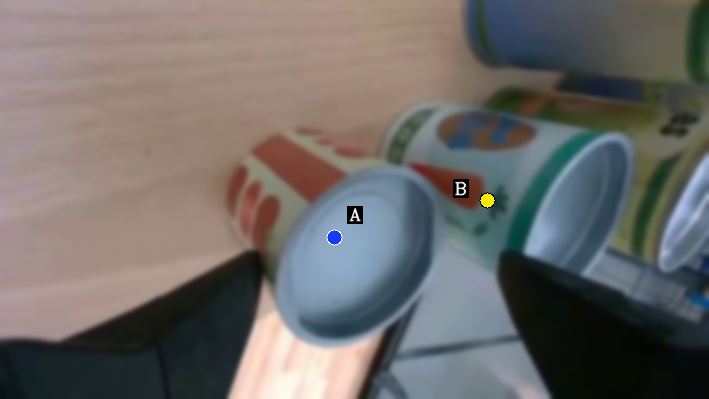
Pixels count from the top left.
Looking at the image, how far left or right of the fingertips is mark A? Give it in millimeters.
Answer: 16 millimetres to the left
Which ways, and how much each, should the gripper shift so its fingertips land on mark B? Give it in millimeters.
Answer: 37 millimetres to the right / 12 millimetres up / 22 millimetres forward
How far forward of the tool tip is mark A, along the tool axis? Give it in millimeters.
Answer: 9 millimetres
